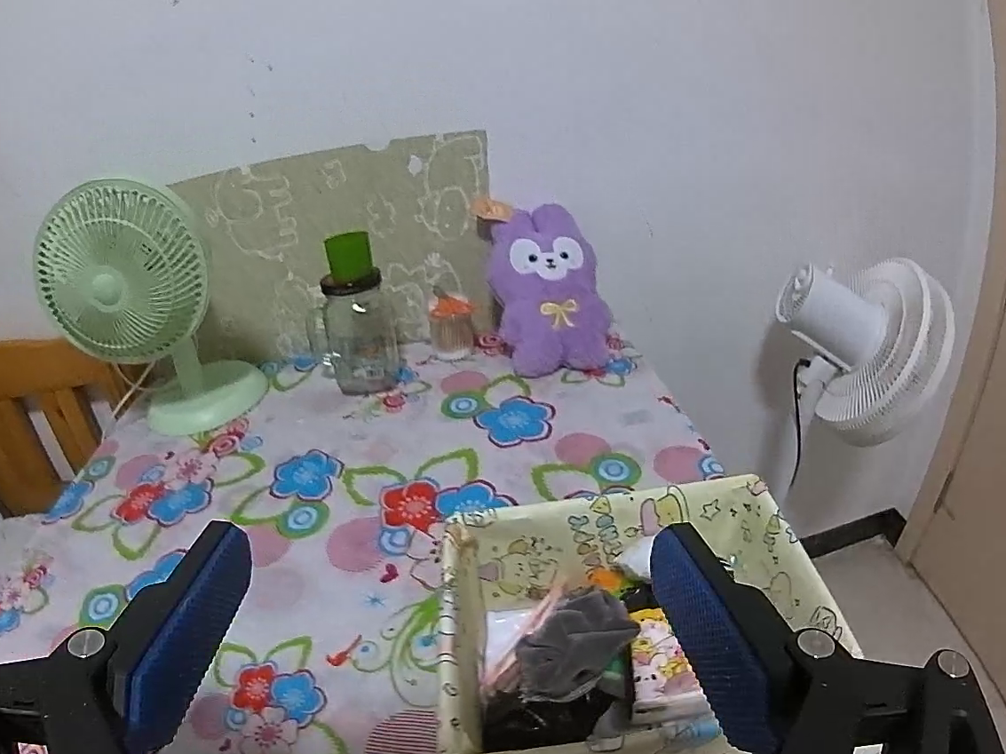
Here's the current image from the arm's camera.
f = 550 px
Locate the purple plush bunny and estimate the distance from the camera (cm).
(548,290), 62.6cm
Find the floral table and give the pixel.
(366,446)
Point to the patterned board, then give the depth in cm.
(356,214), 69.4cm
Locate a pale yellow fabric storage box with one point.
(791,543)
